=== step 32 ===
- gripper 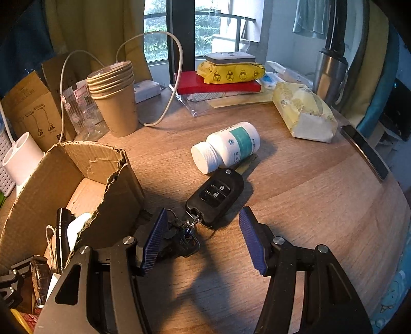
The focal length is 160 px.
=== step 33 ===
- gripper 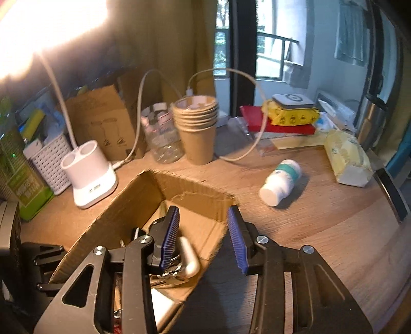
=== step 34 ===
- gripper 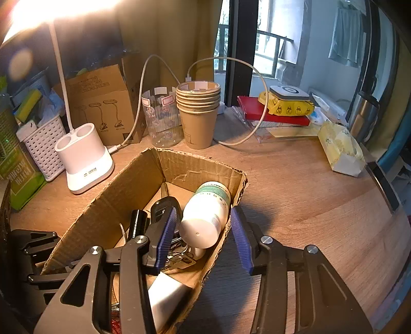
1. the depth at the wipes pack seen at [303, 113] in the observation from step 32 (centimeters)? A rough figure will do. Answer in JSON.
{"value_cm": 19}
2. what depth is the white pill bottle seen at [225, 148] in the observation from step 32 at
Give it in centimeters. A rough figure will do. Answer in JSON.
{"value_cm": 16}
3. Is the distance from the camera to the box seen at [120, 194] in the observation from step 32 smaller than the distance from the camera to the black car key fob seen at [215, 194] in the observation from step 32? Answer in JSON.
{"value": true}
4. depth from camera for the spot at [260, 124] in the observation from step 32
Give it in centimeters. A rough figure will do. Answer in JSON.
{"value_cm": 25}
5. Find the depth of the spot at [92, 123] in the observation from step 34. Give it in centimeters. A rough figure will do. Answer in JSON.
{"value_cm": 23}
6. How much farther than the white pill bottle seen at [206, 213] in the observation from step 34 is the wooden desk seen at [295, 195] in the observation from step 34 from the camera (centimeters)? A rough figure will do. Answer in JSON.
{"value_cm": 10}
